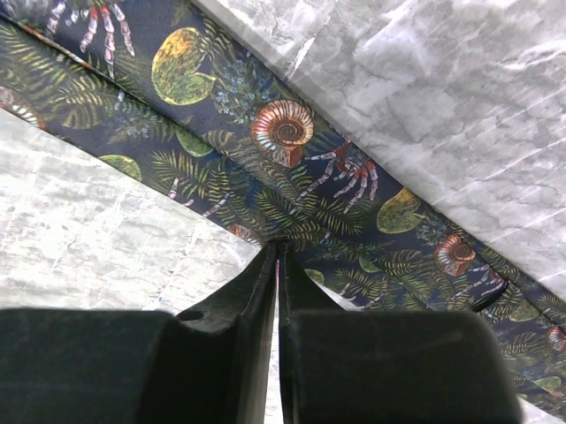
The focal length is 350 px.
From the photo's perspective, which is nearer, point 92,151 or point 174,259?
point 92,151

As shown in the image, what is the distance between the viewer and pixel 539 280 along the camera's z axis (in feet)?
0.552

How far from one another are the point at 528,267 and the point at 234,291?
146mm

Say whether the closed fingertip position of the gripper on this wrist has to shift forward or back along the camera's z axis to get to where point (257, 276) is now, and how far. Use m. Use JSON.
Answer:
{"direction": "back", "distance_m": 0.041}

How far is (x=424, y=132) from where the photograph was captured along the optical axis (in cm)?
12.4

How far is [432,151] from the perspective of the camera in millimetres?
128

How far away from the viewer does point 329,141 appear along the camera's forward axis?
0.122 m

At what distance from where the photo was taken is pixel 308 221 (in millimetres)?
141

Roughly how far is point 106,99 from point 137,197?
0.043m

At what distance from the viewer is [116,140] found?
118 millimetres

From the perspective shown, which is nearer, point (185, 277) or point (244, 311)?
point (244, 311)

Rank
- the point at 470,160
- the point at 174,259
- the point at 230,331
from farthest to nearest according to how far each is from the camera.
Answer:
the point at 174,259 → the point at 470,160 → the point at 230,331

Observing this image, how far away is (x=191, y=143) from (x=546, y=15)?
11.7 centimetres

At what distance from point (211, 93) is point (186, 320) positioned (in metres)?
0.072

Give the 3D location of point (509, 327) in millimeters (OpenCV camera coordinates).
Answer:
(109, 58, 170)

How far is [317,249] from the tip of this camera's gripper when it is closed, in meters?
0.017

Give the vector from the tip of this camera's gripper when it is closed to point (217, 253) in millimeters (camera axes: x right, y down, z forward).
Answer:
(-28, 2, 12)

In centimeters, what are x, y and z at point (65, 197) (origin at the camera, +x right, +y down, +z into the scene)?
(-9.3, -0.5, 14.3)

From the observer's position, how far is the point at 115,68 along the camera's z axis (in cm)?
10.7

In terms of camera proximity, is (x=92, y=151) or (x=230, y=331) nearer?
(x=230, y=331)

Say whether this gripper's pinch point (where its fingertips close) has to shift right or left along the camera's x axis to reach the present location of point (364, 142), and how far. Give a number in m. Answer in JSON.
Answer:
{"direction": "right", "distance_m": 0.033}

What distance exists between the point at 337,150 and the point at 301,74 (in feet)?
0.094

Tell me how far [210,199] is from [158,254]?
4.9 centimetres

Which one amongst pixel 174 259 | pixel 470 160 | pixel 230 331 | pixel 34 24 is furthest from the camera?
pixel 174 259

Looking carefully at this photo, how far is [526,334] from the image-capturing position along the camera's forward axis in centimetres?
17.4

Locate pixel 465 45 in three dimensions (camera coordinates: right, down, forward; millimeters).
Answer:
(55, -51, 107)

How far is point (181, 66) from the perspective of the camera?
0.350 feet
